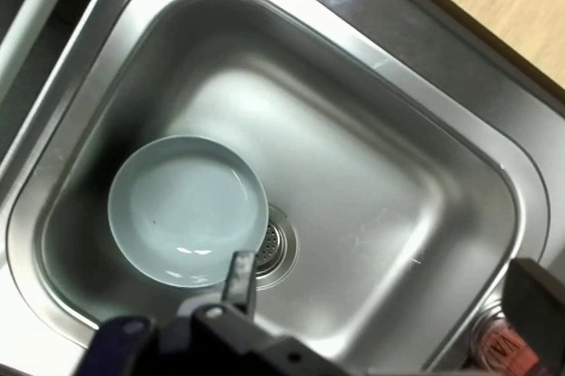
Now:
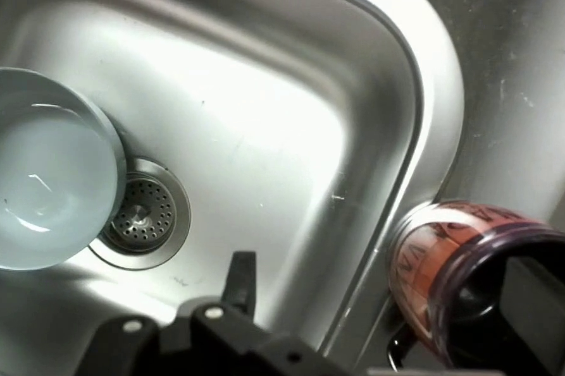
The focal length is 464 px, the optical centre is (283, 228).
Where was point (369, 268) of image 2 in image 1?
[458, 337]
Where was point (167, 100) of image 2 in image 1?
[298, 165]
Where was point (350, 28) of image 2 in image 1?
[466, 158]
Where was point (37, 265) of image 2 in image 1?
[188, 283]
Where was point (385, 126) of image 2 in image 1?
[467, 223]
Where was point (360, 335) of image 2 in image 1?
out of view
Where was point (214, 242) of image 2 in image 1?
[311, 278]
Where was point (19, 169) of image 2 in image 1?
[171, 199]
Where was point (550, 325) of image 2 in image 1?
on the gripper
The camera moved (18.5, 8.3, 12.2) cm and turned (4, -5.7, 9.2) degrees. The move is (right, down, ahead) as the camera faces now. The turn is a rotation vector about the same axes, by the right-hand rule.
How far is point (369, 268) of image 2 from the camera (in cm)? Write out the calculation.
Match in image 1: (458, 337)
Lens distortion: small
With the camera's turn undone = (458, 337) rotated by (-4, 5.7, -9.2) degrees = (536, 342)
Disparity in x = 536 − 369 = 167 px
Pixels from centre = 536 − 283 = 253 px
Depth = (focal length × move right − pixels from centre × move ahead) ÷ disparity = (464 × 18.5 − 253 × 12.2) ÷ 167 = (8584 − 3086.6) ÷ 167 = 5497.4 ÷ 167 = 32.9 cm
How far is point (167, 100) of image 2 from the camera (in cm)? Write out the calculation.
Match in image 1: (298, 165)
Lens distortion: small
With the camera's turn undone = (298, 165) rotated by (-4, 5.7, -9.2) degrees = (336, 192)
Disparity in x = 336 − 167 = 169 px
Pixels from centre = 336 − 283 = 53 px
Depth = (focal length × move right − pixels from centre × move ahead) ÷ disparity = (464 × 18.5 − 53 × 12.2) ÷ 169 = (8584 − 646.6) ÷ 169 = 7937.4 ÷ 169 = 47.0 cm
